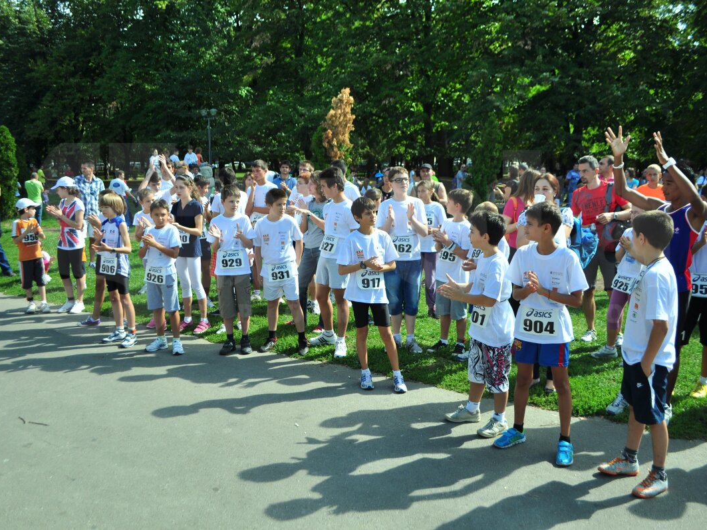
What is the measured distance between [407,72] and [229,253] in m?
25.6

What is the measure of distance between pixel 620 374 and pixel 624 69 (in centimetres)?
2386

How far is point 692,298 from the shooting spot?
582 centimetres

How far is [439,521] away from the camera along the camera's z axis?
3.91m

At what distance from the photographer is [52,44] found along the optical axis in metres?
41.2

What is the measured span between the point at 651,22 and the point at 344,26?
553 inches

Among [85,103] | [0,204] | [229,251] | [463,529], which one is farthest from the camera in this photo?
[85,103]

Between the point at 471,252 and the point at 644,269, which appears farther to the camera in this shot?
the point at 471,252

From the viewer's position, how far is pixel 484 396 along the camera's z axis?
607 cm

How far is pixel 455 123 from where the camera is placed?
28378 millimetres

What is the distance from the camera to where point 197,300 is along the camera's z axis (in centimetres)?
970

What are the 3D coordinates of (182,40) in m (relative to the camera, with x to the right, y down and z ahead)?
(-10.03, -13.15, 35.96)

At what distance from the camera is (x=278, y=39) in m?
35.0

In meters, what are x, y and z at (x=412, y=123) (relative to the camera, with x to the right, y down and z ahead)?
(3.05, -7.37, 31.92)

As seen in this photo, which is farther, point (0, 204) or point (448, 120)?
point (448, 120)

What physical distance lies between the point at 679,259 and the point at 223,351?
5111mm

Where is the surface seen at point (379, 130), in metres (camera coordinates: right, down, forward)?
(1.42, -7.34, 33.50)

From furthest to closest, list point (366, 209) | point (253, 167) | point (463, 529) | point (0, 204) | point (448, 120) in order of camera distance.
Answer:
point (448, 120) > point (0, 204) > point (253, 167) > point (366, 209) > point (463, 529)

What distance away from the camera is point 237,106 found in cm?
3765

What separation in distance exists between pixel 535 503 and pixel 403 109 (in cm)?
2982

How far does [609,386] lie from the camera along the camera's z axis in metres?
6.08

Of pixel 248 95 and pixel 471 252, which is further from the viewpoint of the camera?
pixel 248 95

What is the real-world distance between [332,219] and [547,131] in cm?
2235
